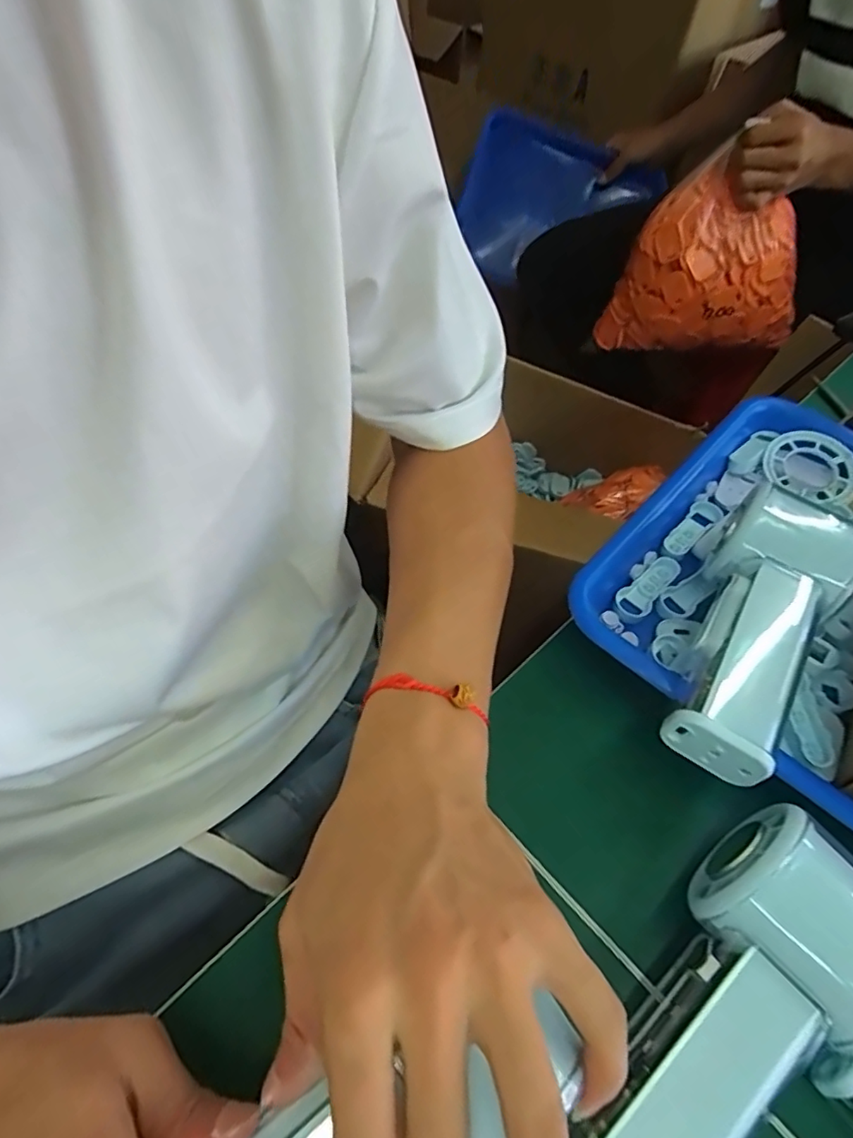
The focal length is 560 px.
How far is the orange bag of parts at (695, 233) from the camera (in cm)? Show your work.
Edges: (730, 138), (730, 348)
Actual size ~ 26.4 cm
Size in the image = 348 - 138 = 210 px
Distance from the camera = focal length * actual size / size in the image = 560 * 26.4 / 210 = 70.4 cm
